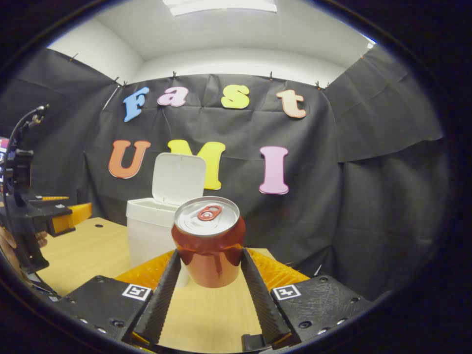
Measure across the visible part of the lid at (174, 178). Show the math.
Actual size: about 19.5 cm
Opposite edges: (152, 176), (204, 182)
Apparent size = sqrt((204 - 152)^2 + (182 - 176)^2) = 52 px
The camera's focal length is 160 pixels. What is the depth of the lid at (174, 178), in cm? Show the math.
Depth = focal length * actual size / apparent size = 160 * 19.5 / 52 = 60.0 cm
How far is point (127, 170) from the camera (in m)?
0.93
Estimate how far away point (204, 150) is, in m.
0.91
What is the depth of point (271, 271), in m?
0.09
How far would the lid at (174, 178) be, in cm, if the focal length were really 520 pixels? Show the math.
Depth = focal length * actual size / apparent size = 520 * 19.5 / 52 = 195.0 cm
